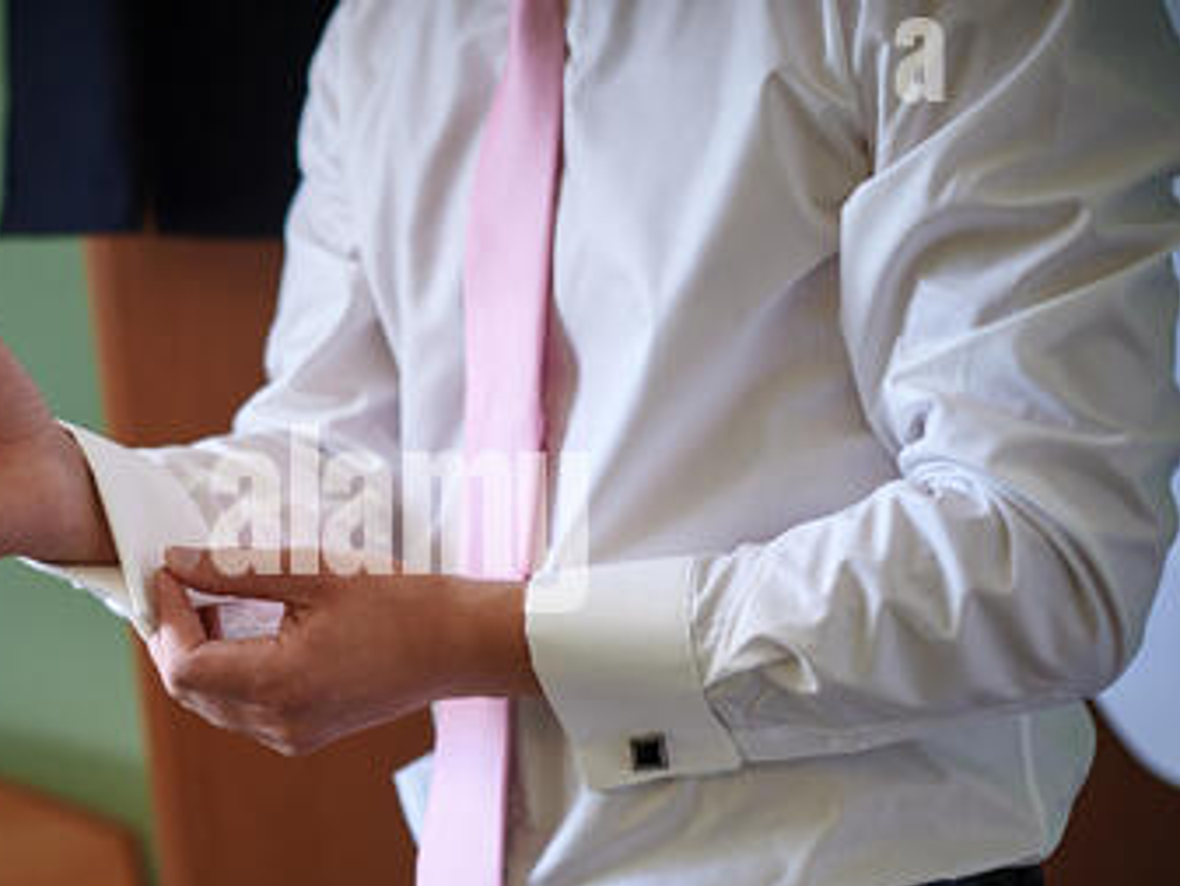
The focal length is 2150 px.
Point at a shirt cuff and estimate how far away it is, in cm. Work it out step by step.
Pixel: (625, 670)
Opposite edges: (579, 569), (674, 775)
Span in the image = sqrt((674 - 579)^2 + (775 - 569)^2) = 227 px
True span: about 11.5 cm
Distance from the camera = focal length * true span / span in the image = 2150 * 11.5 / 227 = 108.9 cm
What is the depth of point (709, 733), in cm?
108.9
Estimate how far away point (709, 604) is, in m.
1.07
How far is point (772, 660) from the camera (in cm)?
104.9
